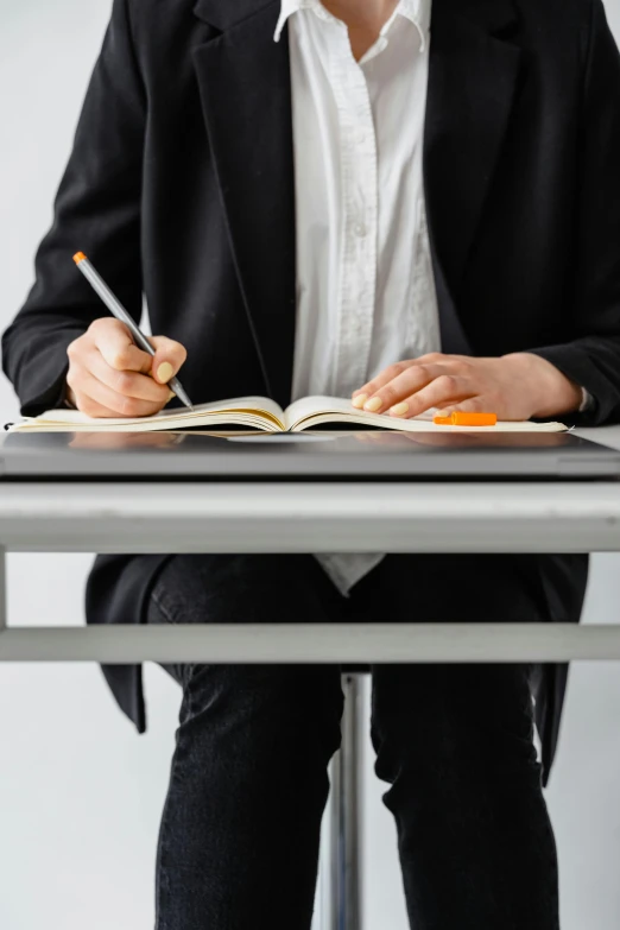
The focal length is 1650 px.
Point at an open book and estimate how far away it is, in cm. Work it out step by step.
Pixel: (257, 421)
Edge pixels: (14, 425), (561, 425)
Span in the image = 561 − 14 = 547 px
True span ≈ 28.5 cm
Distance = focal length × true span / span in the image = 1650 × 28.5 / 547 = 86.0 cm
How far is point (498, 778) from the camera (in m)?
0.897
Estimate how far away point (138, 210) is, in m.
1.202
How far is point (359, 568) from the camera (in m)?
1.021
